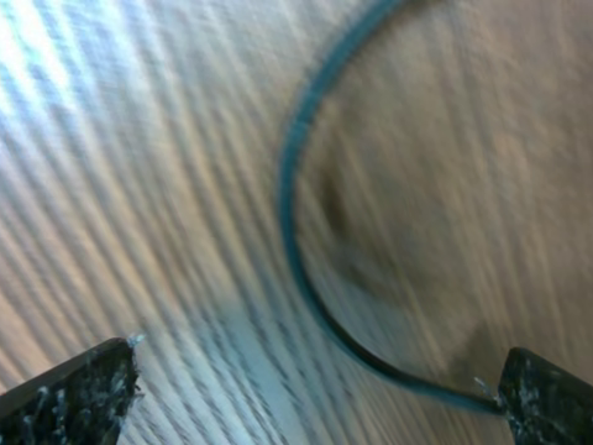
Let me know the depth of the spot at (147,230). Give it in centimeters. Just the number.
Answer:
10.7
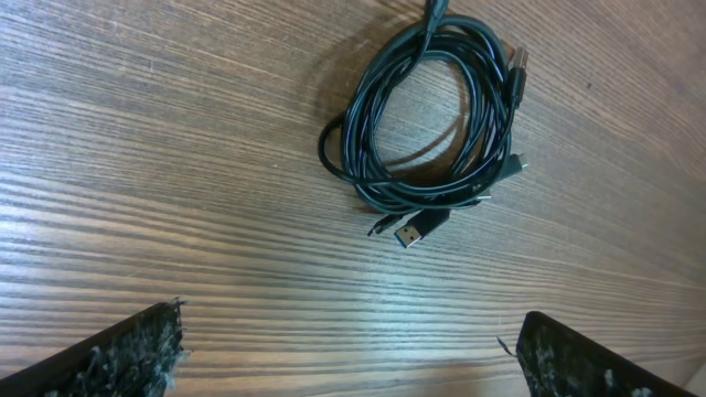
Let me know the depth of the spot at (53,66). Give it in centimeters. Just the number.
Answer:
13.8
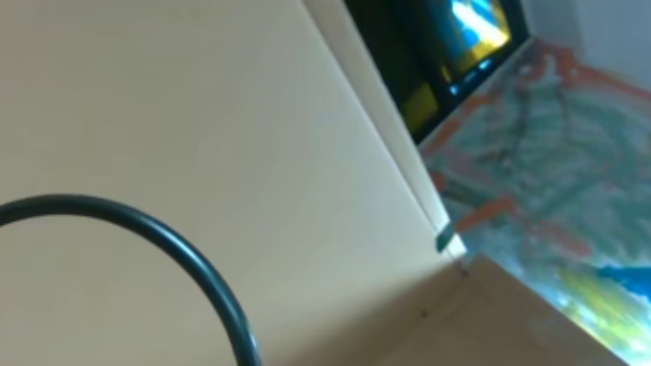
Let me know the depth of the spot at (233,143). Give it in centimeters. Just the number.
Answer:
58.6
